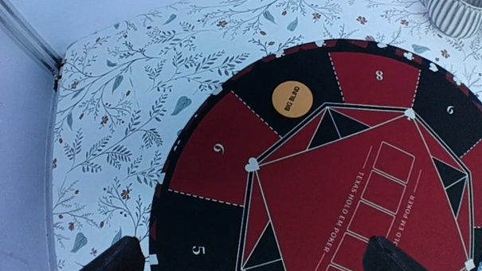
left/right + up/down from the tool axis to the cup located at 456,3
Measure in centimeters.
Right: 28.8 cm, up: 10.9 cm
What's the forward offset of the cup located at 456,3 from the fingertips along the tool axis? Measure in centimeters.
26.8 cm
